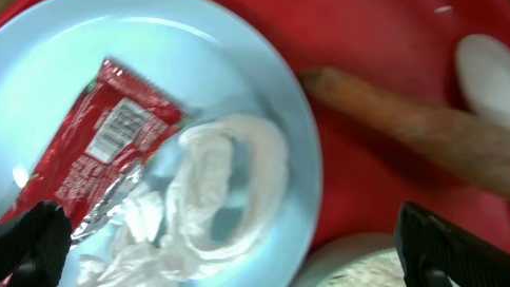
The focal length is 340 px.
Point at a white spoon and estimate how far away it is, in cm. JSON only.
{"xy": [499, 75], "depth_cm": 18.1}
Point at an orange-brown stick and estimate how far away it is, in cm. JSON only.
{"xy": [432, 128], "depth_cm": 16.0}
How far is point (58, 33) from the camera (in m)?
0.177
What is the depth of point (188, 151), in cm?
17.9
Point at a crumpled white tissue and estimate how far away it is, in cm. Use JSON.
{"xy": [210, 183], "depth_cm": 18.0}
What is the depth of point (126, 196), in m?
0.172
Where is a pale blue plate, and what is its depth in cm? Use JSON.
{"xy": [53, 44], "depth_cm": 17.8}
